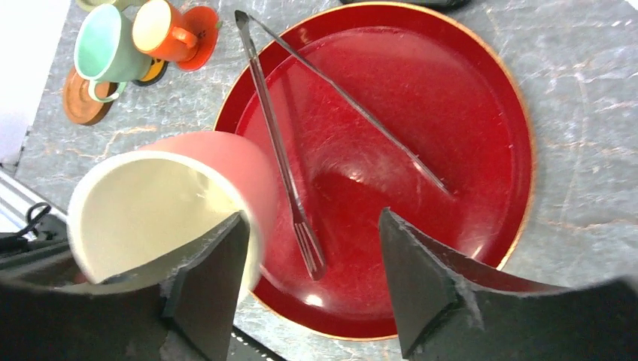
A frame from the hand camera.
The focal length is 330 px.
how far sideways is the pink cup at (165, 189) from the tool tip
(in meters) left: 0.081 m
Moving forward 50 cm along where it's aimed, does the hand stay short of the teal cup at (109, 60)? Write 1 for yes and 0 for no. 0
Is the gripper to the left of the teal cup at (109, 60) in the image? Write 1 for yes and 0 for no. 0
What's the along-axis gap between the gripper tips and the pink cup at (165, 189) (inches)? about 1.0 in
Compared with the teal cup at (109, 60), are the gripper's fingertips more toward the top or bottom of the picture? bottom
